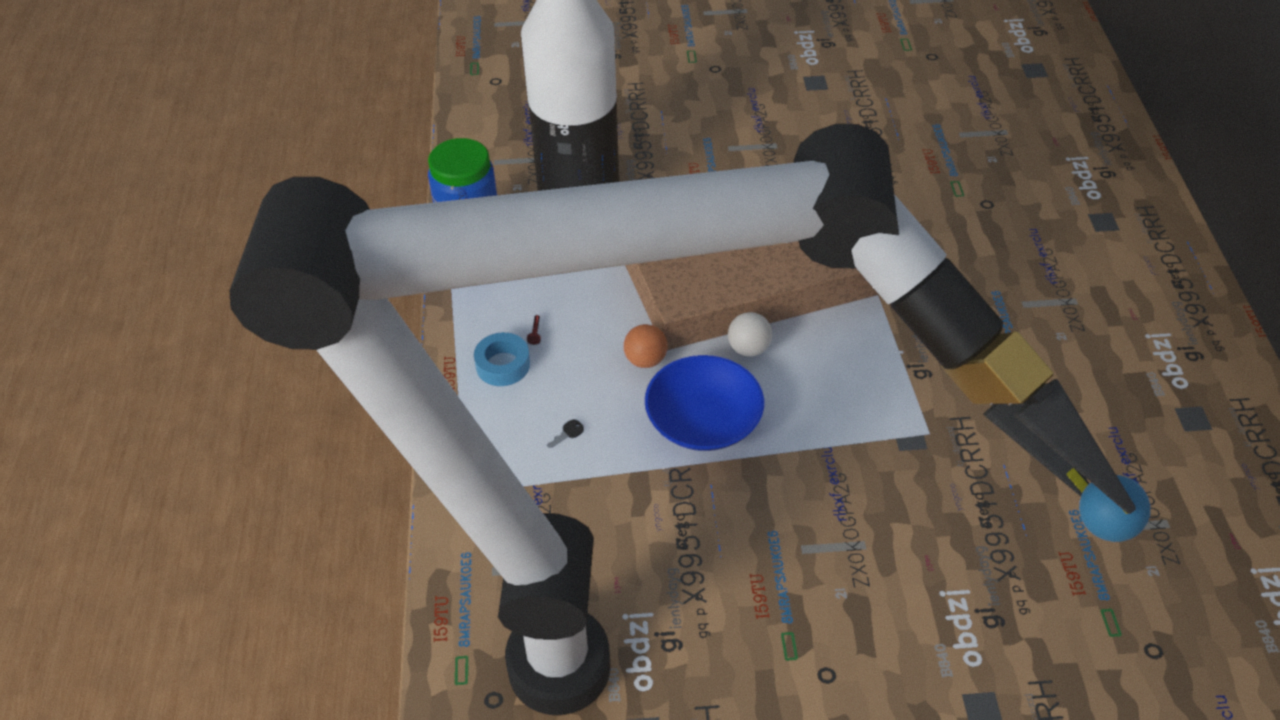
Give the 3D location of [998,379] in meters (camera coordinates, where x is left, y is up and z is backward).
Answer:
(-0.217, -0.012, -0.755)

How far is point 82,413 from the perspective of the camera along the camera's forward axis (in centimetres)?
231.7

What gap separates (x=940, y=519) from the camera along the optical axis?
1099mm

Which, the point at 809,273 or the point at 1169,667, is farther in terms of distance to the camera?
the point at 809,273

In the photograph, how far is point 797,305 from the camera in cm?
124.4

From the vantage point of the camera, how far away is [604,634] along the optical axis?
99.5cm

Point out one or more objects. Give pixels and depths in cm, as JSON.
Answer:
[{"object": "key", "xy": [567, 432], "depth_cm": 116.3}]

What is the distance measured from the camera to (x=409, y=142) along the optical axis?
280.9 centimetres

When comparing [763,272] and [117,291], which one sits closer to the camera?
[763,272]

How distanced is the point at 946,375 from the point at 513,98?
0.625m

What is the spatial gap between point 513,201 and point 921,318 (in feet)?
0.881

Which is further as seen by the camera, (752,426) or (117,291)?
(117,291)

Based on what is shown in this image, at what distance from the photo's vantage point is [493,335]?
48.10 inches

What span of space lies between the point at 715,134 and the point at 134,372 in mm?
1436

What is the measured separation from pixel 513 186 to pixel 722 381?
367 mm

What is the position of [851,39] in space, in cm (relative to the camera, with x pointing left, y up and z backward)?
(-26.4, 40.1, -156.1)

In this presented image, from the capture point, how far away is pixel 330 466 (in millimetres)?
2230

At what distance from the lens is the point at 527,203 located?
2.282 ft
